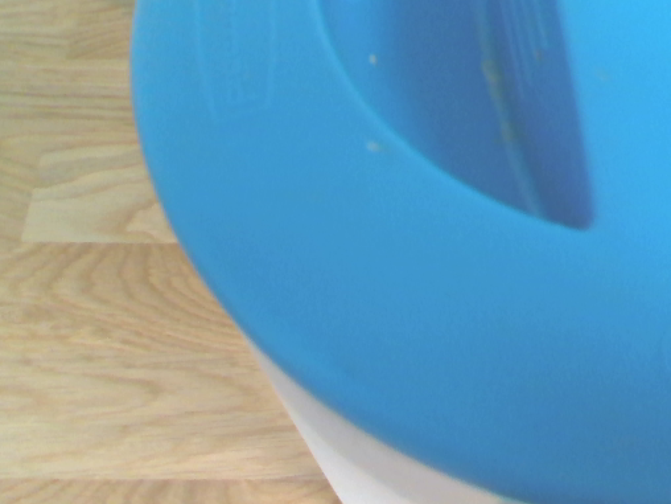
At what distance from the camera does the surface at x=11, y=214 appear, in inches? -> Its depth is about 14.4 inches.
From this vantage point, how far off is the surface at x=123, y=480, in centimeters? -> About 31.3 centimeters from the camera.
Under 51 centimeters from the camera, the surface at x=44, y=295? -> Yes.
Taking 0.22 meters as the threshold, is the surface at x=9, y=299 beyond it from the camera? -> Yes.
